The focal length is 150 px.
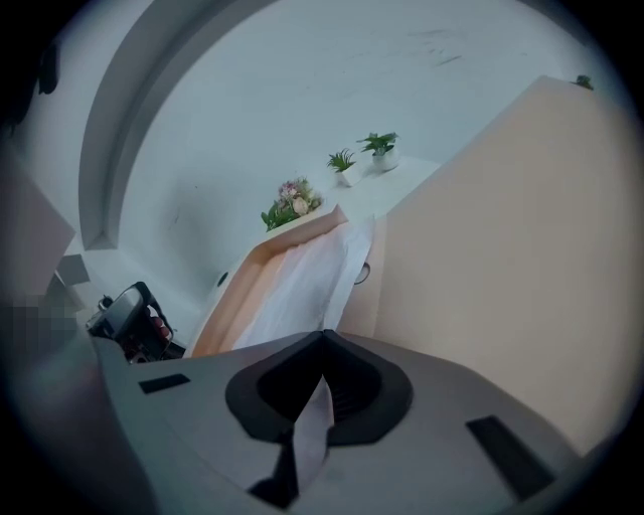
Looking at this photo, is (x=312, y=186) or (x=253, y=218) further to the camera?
(x=253, y=218)

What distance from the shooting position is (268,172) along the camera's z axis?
0.389 metres

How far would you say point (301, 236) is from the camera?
262mm

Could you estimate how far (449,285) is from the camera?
0.355 feet

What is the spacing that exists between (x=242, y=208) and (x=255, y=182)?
0.100 m

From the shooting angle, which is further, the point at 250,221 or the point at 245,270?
the point at 250,221

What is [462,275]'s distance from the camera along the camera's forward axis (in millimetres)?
105

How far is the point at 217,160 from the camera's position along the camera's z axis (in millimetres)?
345

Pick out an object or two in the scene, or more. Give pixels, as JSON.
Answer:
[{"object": "folder", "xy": [502, 250]}, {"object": "sheet", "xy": [302, 283]}]

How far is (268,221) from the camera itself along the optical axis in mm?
411

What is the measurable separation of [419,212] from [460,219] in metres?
0.054

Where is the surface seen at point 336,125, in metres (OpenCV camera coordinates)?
(0.037, -0.342, 0.324)

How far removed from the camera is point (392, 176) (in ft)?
0.936

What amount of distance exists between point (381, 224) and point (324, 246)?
8.8cm

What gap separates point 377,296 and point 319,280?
7.2 centimetres

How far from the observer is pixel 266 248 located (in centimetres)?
30.4

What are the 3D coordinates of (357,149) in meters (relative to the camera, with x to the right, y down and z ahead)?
(0.086, -0.259, 0.319)

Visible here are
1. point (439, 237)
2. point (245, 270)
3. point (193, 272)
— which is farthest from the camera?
point (193, 272)
